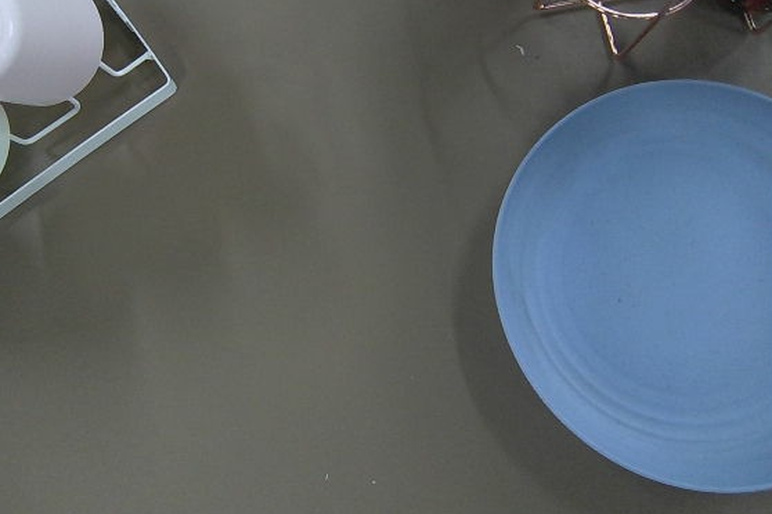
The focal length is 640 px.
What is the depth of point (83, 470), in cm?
37.8
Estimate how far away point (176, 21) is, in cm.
43.7
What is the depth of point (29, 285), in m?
0.404
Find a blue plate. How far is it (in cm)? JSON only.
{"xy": [650, 285], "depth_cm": 37.9}
